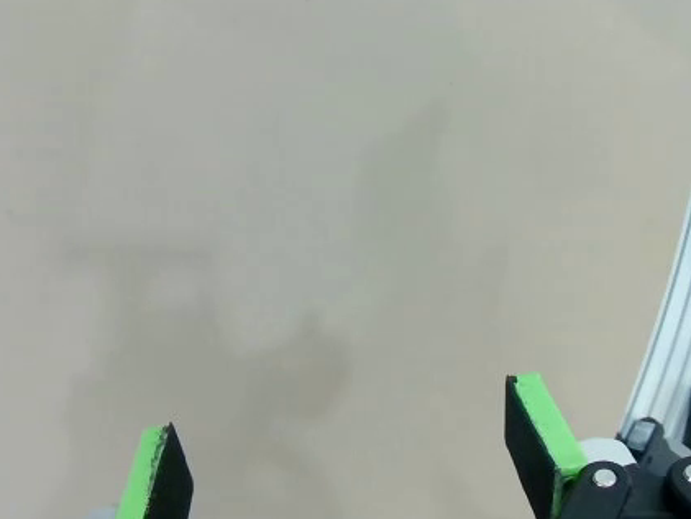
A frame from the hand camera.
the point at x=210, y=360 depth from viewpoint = 33.4 cm
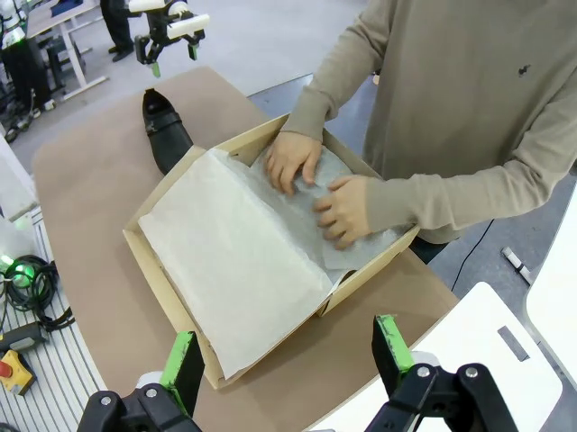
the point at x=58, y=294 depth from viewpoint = 64.6 cm
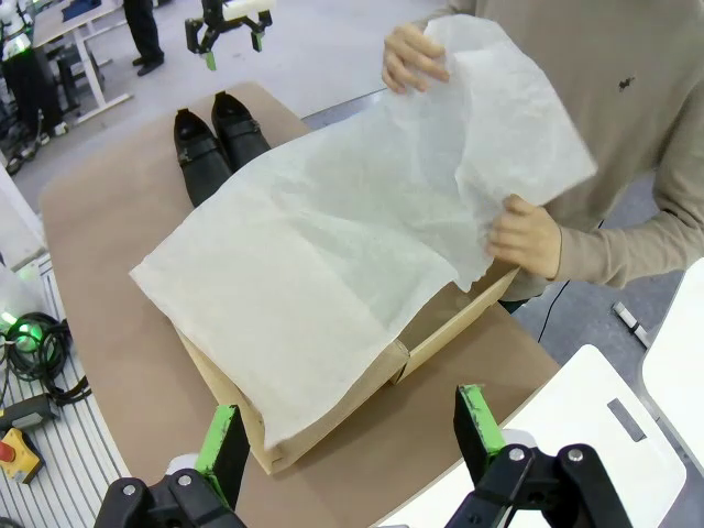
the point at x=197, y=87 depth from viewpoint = 244.1 cm
